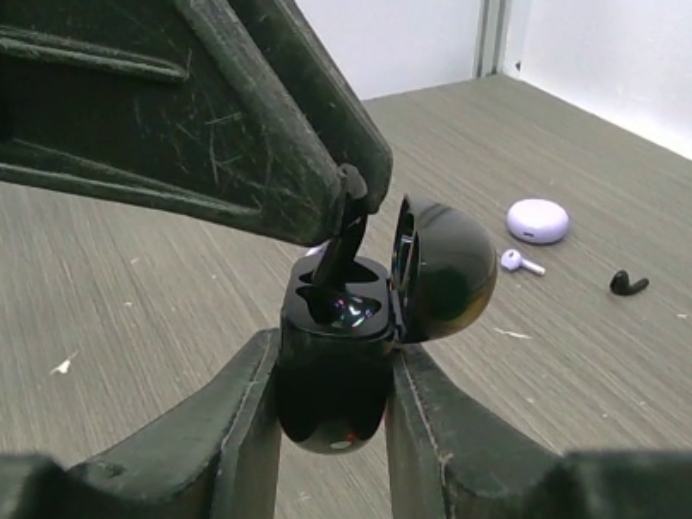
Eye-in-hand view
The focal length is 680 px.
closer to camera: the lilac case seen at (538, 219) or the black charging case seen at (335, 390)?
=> The black charging case
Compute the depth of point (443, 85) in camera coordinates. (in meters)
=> 0.848 m
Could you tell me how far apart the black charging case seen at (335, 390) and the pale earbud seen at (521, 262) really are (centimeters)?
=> 41.6 cm
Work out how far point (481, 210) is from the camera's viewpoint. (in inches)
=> 23.1 in
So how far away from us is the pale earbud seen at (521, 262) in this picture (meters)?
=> 0.509 m
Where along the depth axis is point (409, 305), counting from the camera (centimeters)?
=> 11.4 cm
